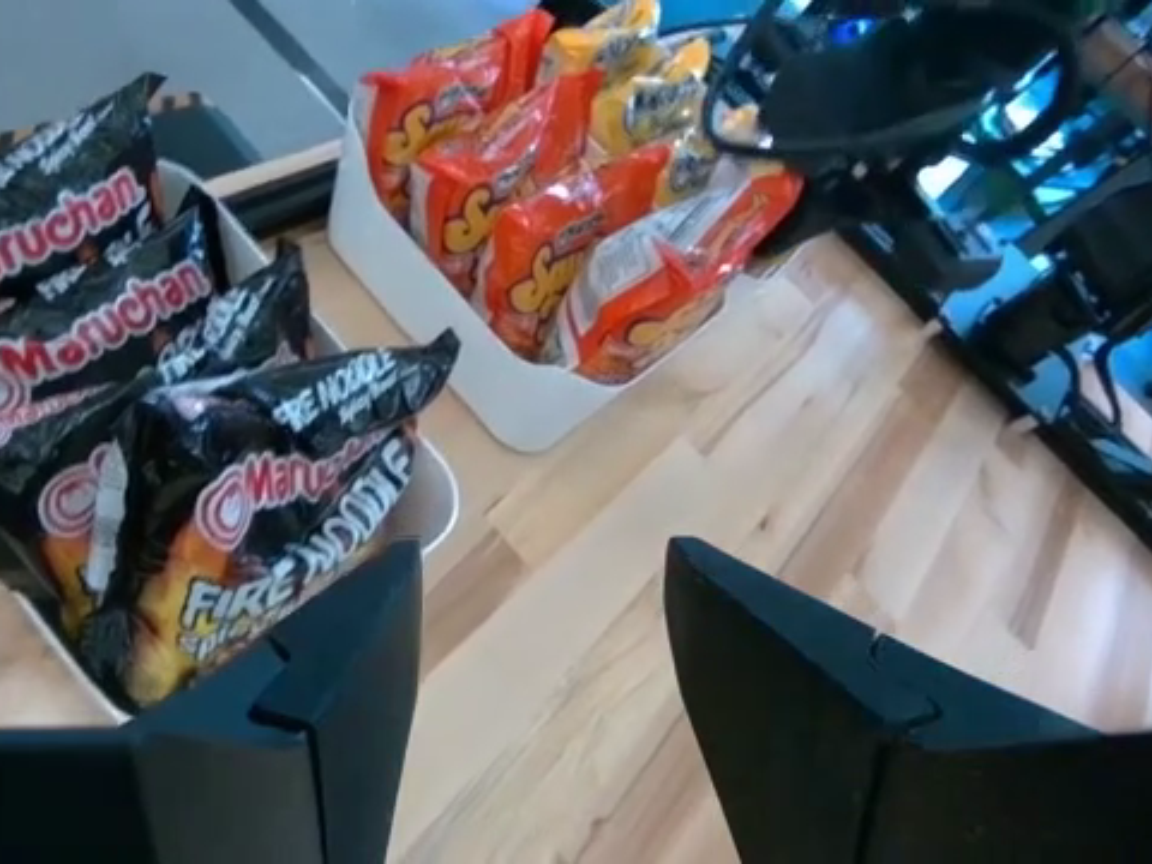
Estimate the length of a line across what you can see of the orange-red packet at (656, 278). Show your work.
Real size ~ 14.9 cm
Edge pixels: (554, 361), (788, 174)
Size in pixels = sqrt((788 - 554)**2 + (361 - 174)**2) = 300 px
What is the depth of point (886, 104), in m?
0.365
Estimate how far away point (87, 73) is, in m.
1.545
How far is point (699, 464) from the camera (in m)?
0.475
